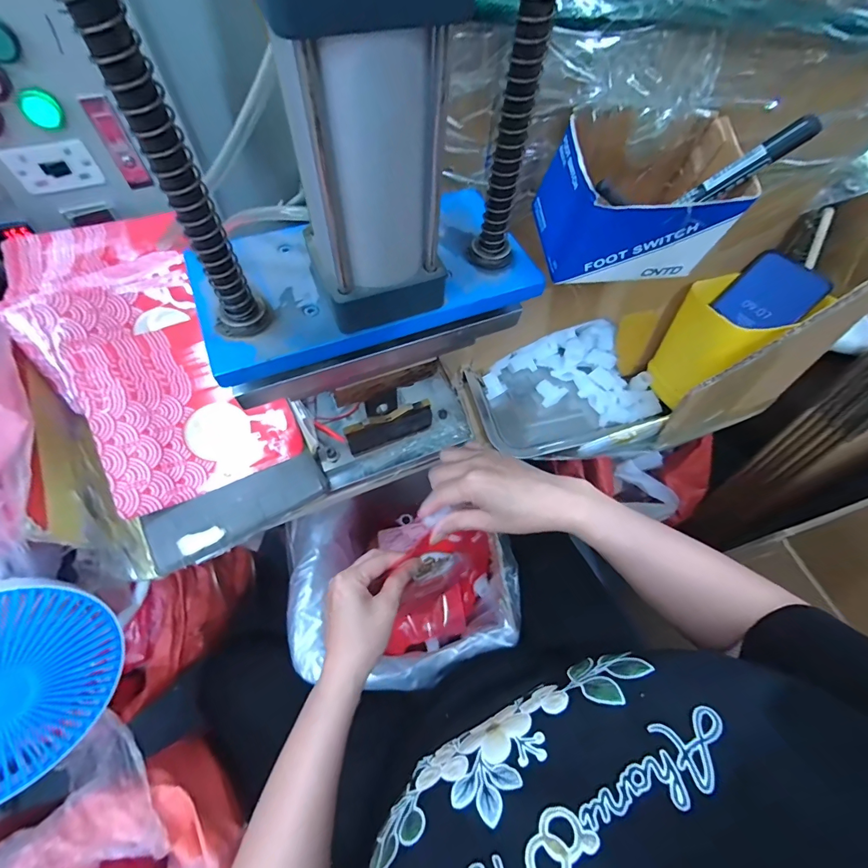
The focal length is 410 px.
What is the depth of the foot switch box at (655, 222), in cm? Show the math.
Opposite edges: (533, 199), (756, 199)
True span: about 16.6 cm
Span in pixels = 756 - 533 = 223 px
Depth = focal length * true span / span in pixels = 410 * 16.6 / 223 = 30.5 cm
